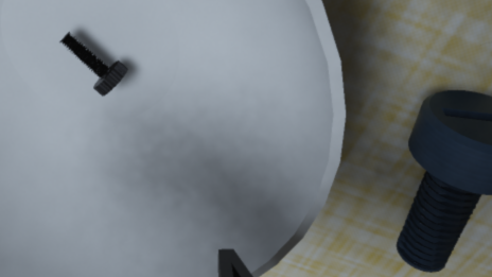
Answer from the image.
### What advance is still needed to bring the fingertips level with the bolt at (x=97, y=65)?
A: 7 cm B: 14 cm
A: 7 cm

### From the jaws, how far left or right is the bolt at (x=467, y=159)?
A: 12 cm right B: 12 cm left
A: 12 cm right

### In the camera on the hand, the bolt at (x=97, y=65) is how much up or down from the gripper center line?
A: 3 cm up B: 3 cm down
A: 3 cm up

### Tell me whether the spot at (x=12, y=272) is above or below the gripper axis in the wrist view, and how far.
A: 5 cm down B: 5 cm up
A: 5 cm down

